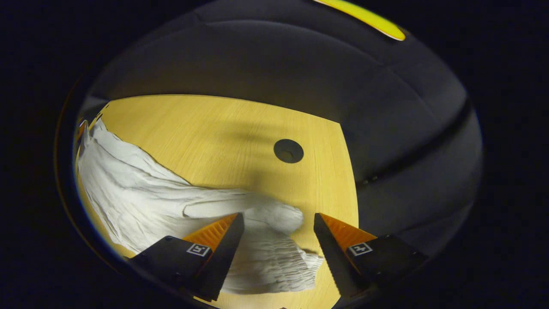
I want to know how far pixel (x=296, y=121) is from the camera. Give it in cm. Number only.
31.3
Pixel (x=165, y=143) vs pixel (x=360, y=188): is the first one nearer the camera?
yes
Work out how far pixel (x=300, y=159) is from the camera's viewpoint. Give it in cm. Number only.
24.9
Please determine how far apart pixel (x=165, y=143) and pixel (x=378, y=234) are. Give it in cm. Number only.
64.6
